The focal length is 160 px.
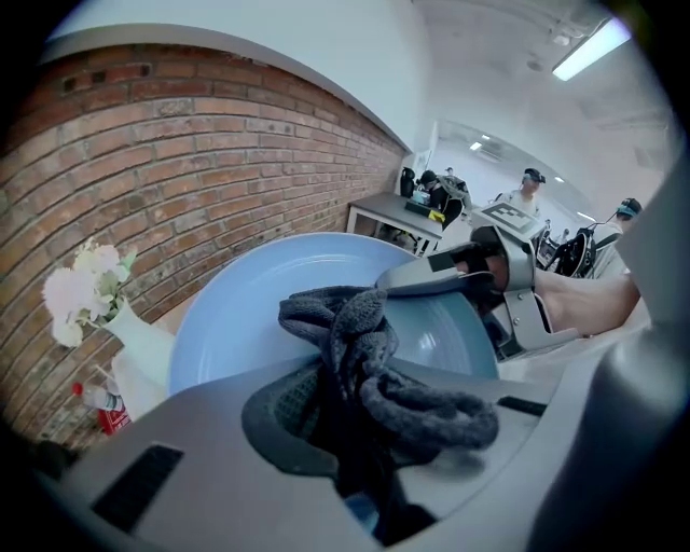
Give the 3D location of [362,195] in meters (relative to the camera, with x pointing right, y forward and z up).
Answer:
(0.205, 1.642, 0.855)

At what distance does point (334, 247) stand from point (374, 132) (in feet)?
5.649

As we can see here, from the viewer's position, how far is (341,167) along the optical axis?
1072 millimetres

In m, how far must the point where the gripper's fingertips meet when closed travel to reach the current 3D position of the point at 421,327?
0.076

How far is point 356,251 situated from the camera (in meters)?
0.185

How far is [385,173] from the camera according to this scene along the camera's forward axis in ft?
6.597

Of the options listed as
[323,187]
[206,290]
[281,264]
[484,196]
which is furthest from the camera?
[484,196]

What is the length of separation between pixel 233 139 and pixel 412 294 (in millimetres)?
713

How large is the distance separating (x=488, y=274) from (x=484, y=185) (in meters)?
6.411

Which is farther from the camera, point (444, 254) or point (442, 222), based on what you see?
point (442, 222)

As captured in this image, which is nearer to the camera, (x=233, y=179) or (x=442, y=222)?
(x=233, y=179)

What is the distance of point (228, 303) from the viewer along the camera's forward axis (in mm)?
128

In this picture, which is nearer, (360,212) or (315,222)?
(315,222)

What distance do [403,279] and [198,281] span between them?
739mm

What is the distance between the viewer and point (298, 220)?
0.931 metres

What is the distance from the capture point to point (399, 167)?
2.572 meters

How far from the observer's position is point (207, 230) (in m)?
0.485

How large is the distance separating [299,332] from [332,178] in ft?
3.879

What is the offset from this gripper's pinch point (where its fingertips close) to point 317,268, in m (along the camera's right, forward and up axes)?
(-0.037, 0.066, 0.060)

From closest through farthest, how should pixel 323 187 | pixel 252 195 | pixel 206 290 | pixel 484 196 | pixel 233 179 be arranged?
1. pixel 206 290
2. pixel 233 179
3. pixel 252 195
4. pixel 323 187
5. pixel 484 196

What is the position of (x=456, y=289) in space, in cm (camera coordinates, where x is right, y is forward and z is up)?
(10.5, 13.4, -1.3)

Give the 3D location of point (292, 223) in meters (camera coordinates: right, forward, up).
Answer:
(-0.295, 0.896, 0.298)

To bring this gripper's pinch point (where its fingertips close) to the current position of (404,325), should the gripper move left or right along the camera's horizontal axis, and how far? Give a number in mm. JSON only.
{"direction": "right", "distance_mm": 51}

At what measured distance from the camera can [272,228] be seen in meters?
0.774

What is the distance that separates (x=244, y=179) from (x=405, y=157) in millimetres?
3157

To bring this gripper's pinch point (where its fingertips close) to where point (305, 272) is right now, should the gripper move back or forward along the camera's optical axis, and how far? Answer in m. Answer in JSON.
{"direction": "forward", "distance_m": 0.061}

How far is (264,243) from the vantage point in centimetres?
76.9
